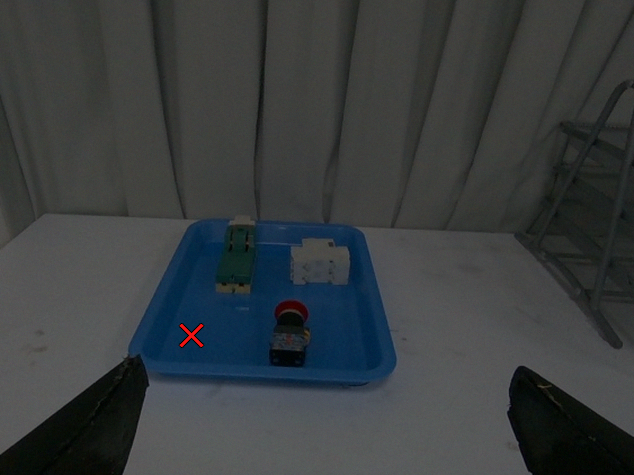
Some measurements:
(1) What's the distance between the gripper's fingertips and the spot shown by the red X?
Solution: around 42.5 cm
